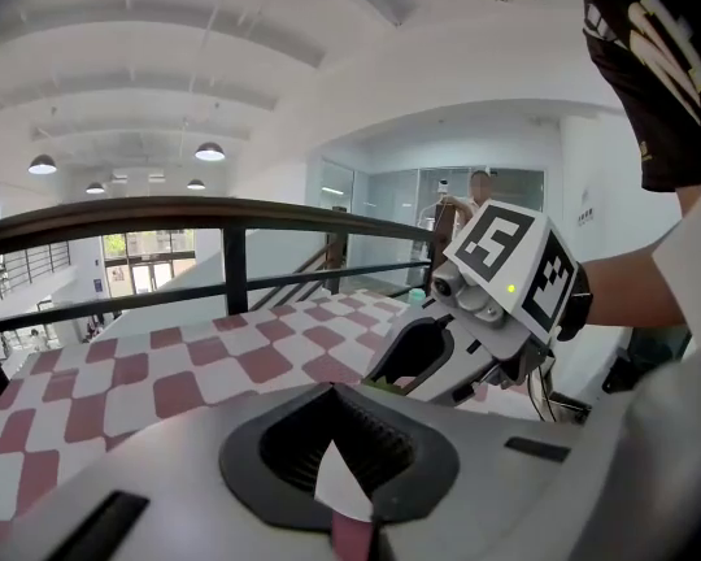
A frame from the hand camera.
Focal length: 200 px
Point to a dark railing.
(177,218)
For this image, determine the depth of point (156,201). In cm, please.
29.5
